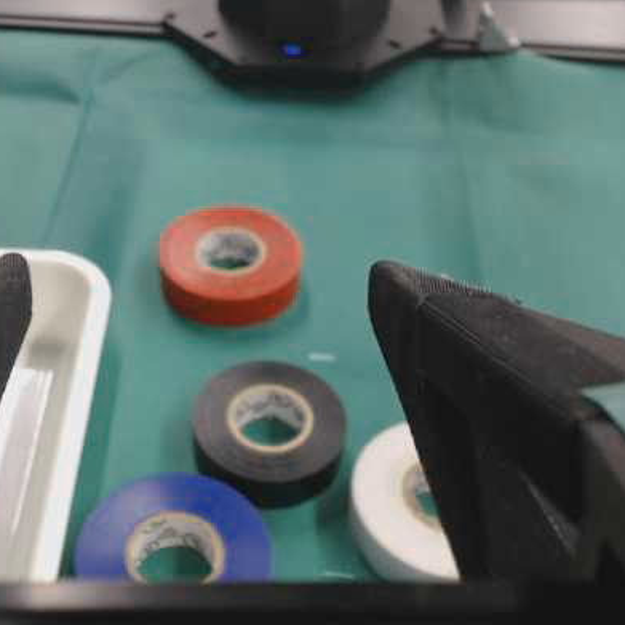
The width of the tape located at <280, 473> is 6.5 cm.
